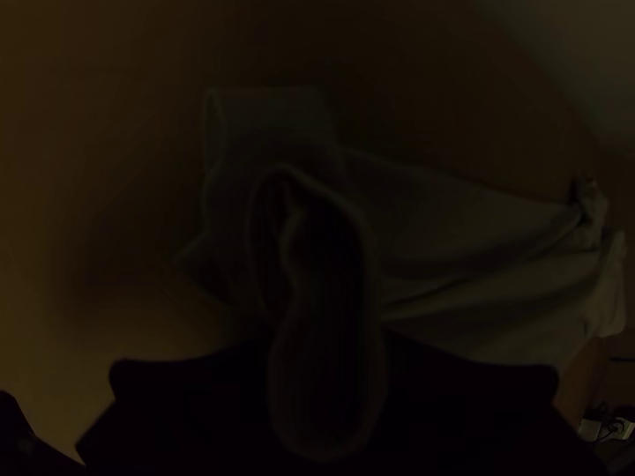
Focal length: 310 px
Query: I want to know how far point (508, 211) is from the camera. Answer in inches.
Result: The estimated depth of point (508, 211) from the camera is 6.3 inches.
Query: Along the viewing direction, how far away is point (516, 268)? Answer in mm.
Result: Measured from the camera, point (516, 268) is 160 millimetres away.
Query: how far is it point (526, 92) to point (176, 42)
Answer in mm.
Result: The Euclidean distance from point (526, 92) to point (176, 42) measures 334 millimetres.
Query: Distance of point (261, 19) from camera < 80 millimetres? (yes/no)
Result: no
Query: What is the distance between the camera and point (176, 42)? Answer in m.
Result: From the viewpoint of this photo, point (176, 42) is 0.098 metres away.
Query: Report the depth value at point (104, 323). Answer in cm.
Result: Point (104, 323) is at a depth of 8.3 centimetres.
